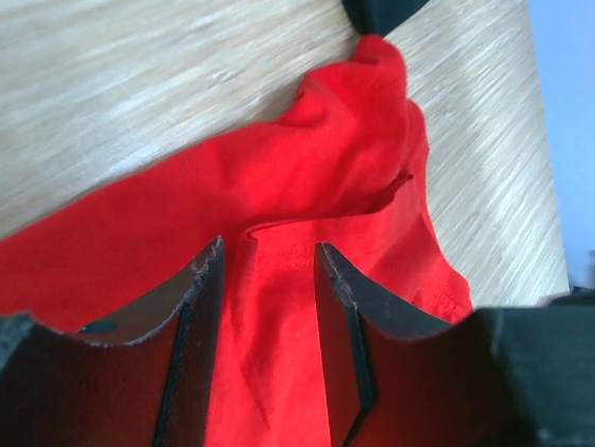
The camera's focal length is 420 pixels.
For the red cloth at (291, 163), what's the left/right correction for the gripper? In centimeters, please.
Probably 0.8 cm to the right.
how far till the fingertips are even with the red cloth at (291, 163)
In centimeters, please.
About 4.9 cm, forward only.
